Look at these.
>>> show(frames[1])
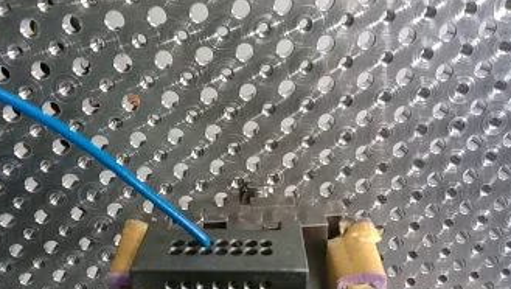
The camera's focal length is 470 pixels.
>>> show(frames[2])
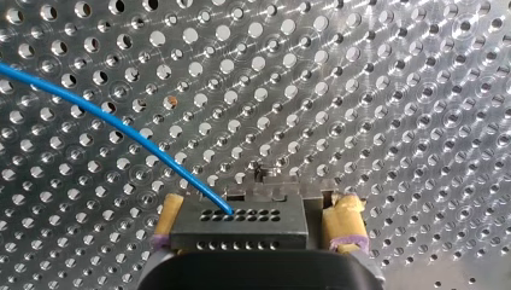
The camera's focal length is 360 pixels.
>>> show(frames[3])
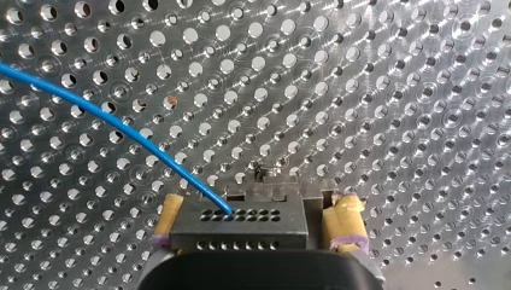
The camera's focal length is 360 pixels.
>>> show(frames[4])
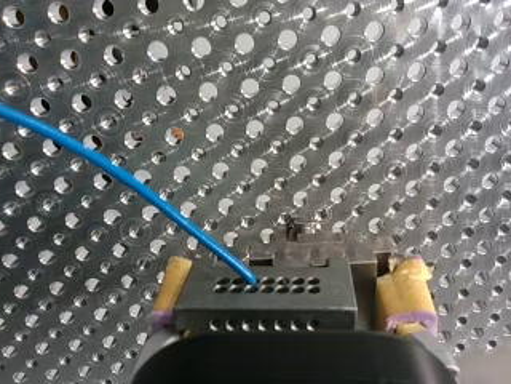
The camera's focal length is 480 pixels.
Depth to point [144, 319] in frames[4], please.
28 centimeters.
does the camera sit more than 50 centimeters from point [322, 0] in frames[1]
No.
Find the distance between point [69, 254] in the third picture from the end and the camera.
28 centimeters.
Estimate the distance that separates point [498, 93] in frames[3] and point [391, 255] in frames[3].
15 centimeters.
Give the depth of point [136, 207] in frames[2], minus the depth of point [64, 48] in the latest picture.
4 centimeters.
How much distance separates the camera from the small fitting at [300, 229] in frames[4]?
26 centimeters.
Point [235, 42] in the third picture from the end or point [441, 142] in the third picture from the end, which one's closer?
Point [235, 42] in the third picture from the end.
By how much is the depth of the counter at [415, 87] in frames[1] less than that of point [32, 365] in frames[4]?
5 centimeters.
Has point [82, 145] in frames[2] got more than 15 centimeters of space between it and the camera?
Yes.
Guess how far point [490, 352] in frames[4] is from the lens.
29 centimeters.
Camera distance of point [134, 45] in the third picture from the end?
22 centimeters.
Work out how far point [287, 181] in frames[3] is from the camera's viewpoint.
27 centimeters.
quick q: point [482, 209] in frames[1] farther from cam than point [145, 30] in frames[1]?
Yes.
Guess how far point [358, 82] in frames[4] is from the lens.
23 centimeters.
